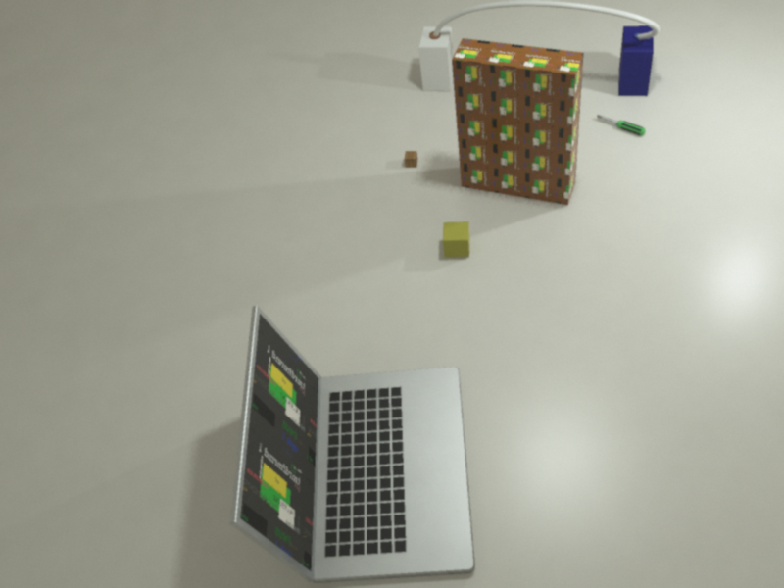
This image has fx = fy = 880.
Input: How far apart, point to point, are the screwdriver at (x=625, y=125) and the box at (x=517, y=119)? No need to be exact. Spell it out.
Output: Thirty-one centimetres.
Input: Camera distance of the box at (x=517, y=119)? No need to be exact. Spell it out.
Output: One hundred forty-six centimetres.
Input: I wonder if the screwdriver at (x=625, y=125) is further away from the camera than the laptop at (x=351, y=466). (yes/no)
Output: Yes.
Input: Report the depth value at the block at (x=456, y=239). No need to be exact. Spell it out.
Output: One hundred forty-nine centimetres.
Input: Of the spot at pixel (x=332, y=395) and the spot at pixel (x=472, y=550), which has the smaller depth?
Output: The spot at pixel (x=472, y=550).
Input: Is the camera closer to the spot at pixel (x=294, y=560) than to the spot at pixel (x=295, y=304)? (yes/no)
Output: Yes.
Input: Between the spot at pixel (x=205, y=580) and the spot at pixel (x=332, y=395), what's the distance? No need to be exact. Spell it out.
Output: Thirty-two centimetres.
